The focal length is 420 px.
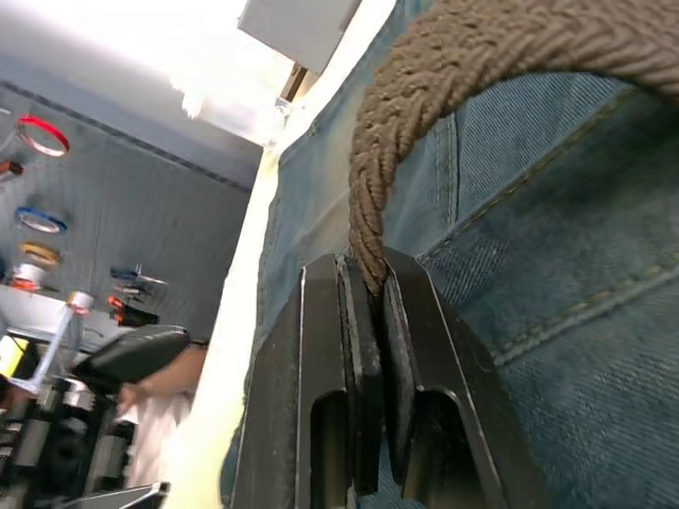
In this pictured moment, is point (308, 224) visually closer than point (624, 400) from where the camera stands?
No

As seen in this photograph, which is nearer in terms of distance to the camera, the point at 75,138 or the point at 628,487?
the point at 628,487

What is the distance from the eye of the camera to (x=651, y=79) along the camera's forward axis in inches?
2.50

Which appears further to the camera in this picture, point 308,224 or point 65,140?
point 65,140

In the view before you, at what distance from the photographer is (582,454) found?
7.9 cm

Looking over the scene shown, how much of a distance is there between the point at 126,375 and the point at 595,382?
0.699 feet

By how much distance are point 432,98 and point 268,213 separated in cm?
51.2

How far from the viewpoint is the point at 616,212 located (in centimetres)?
8.8

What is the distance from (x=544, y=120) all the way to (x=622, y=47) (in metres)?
0.06

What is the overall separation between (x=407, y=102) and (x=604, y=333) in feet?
0.20

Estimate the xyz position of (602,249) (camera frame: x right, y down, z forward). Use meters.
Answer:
(0.057, 0.000, 0.089)

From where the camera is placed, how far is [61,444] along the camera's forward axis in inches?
7.89

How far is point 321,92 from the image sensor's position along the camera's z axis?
52.9 cm

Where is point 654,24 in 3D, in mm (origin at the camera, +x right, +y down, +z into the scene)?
(48, -34, 62)

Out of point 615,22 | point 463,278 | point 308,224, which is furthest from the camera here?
point 308,224

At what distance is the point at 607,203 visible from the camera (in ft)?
0.30

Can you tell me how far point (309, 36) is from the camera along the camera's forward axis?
20.61 inches

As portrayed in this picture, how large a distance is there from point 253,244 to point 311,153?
0.20 metres

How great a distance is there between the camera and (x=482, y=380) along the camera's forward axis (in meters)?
0.06

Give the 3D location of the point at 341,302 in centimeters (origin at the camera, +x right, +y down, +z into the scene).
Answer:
(0.0, 0.9, 7.1)

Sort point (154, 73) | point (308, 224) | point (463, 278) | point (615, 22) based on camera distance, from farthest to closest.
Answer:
point (154, 73) > point (308, 224) > point (463, 278) > point (615, 22)

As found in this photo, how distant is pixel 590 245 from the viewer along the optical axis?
9.1 centimetres

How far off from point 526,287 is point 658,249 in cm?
2.9
